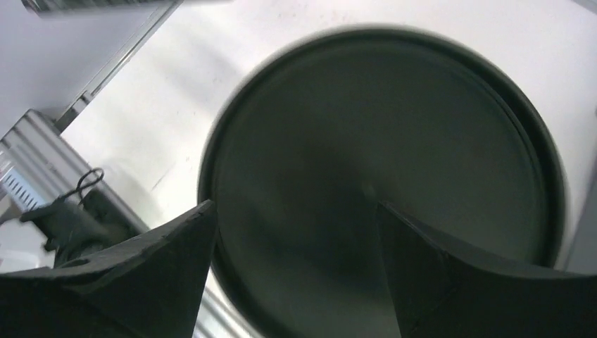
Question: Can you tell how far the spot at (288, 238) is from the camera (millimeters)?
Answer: 208 millimeters

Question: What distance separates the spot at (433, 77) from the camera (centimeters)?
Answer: 20.3 centimeters

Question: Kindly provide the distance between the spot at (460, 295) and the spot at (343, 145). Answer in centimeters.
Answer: 14.9 centimeters

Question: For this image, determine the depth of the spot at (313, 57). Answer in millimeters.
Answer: 218 millimeters

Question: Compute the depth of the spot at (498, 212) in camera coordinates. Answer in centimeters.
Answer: 18.7 centimeters

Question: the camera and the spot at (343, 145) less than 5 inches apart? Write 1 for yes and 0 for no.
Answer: 0

